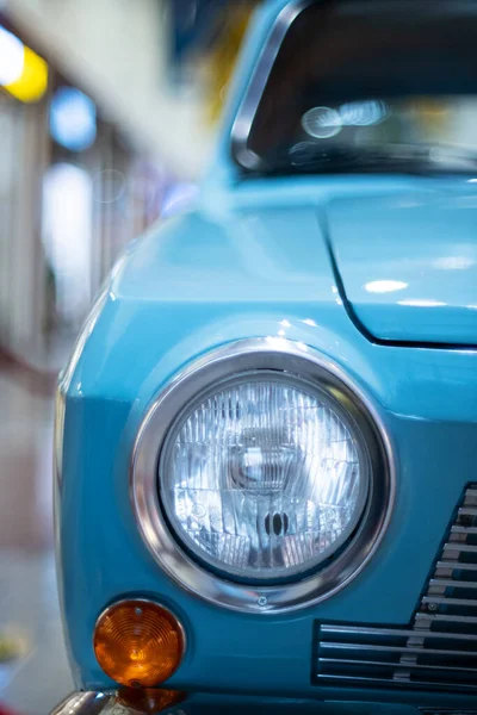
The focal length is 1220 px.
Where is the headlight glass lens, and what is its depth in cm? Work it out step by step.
Location: (264, 476)
Edge pixels: (166, 514), (361, 440)
Span in pixels = sqrt((361 - 166)^2 + (514 - 440)^2) = 209 px
Actual span ≈ 16.9 cm
Distance from the camera = focal length * actual span / span in pixels = 1220 * 16.9 / 209 = 98.7 cm
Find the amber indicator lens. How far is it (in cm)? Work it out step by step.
Location: (138, 644)
Edge pixels: (97, 623), (179, 661)
Span in pixels = sqrt((179 - 97)^2 + (661 - 623)^2) = 90 px
Actual span ≈ 7.6 cm
Distance from the camera = focal length * actual span / span in pixels = 1220 * 7.6 / 90 = 103.0 cm
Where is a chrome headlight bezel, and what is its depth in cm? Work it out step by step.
Location: (160, 431)
Edge pixels: (248, 341), (272, 610)
Span in pixels = sqrt((272 - 248)^2 + (610 - 341)^2) = 270 px
Actual span ≈ 21.7 cm
Distance from the camera = focal length * actual span / span in pixels = 1220 * 21.7 / 270 = 98.1 cm
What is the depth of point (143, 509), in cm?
98.8
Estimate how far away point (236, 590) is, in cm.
99.0
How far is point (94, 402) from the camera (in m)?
1.00
